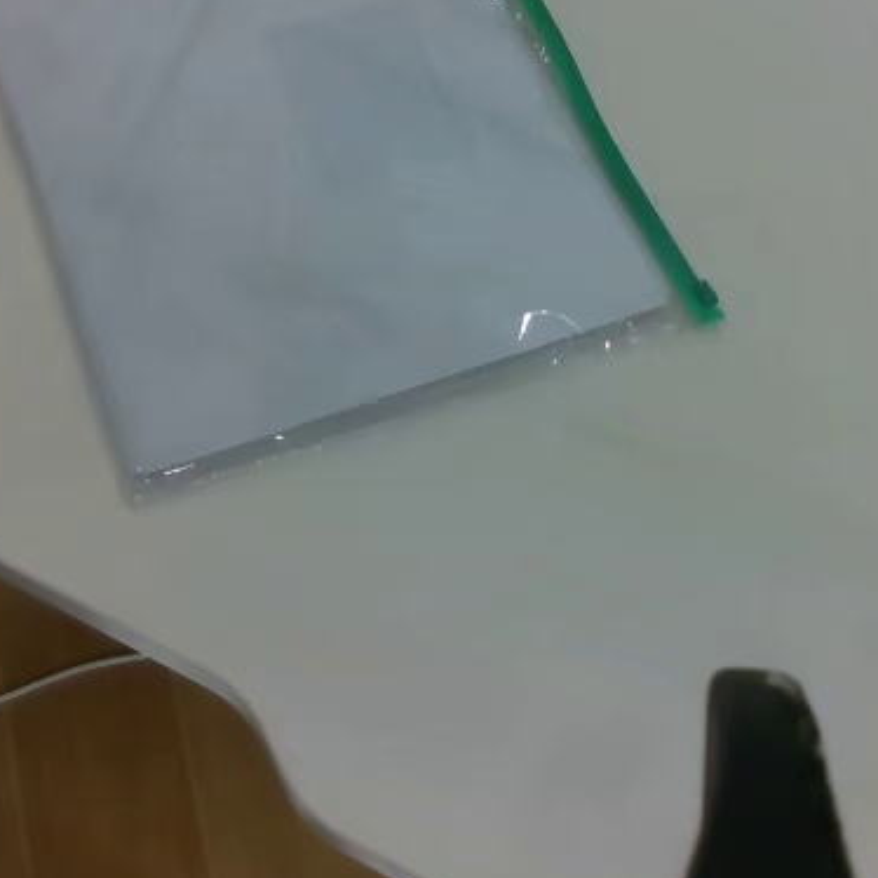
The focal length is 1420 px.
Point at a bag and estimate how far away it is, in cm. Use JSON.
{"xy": [294, 132], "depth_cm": 59.0}
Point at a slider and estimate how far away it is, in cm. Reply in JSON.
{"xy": [703, 301], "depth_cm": 56.3}
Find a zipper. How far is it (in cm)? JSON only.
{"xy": [571, 83], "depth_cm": 61.3}
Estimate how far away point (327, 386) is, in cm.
53.0
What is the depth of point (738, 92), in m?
0.621
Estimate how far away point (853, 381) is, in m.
0.550
